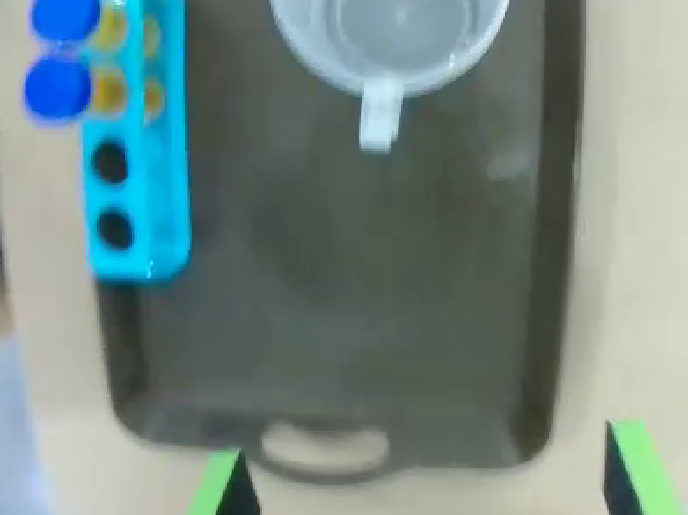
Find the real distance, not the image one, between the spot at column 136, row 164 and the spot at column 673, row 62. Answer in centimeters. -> 31.2cm
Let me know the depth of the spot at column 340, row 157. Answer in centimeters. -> 37.1cm
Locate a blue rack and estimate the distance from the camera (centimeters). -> column 136, row 143, 32.5cm
